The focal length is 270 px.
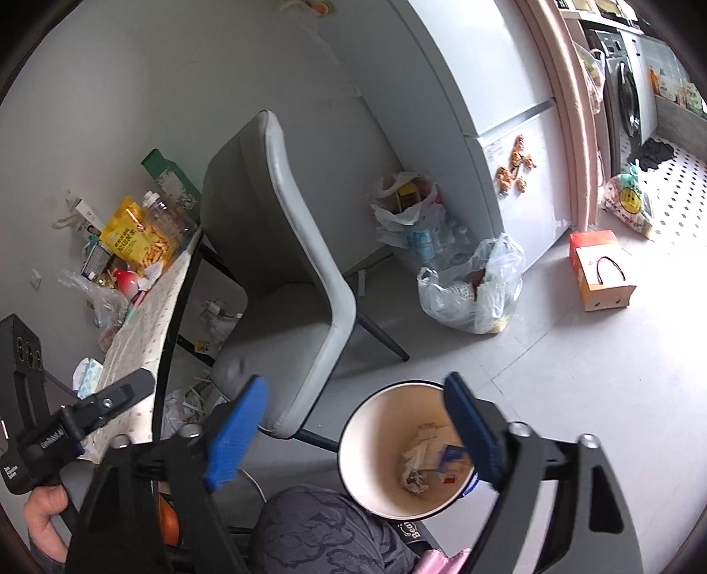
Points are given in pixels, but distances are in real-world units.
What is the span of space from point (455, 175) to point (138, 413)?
3.115ft

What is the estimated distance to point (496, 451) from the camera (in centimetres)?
6.3

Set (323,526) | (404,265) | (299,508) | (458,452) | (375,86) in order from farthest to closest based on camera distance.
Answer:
(404,265) > (375,86) > (458,452) > (299,508) > (323,526)

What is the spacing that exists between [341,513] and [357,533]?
40mm

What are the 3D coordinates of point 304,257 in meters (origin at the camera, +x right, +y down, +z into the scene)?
(-0.098, -0.091, 0.529)

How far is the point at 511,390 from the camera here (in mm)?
686

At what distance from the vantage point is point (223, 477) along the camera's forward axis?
0.063m

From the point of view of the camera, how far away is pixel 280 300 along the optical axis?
2.549 feet

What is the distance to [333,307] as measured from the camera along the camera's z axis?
0.594 metres

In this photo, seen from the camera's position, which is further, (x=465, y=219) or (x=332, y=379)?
(x=332, y=379)

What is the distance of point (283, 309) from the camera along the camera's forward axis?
2.443 ft

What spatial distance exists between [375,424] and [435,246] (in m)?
0.602

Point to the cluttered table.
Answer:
[132, 322]

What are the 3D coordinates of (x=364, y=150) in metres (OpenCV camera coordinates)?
(0.042, -0.608, 0.962)

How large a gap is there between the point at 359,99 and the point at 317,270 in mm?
771

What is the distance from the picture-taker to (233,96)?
69.5 cm

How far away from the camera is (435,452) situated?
1.734 feet
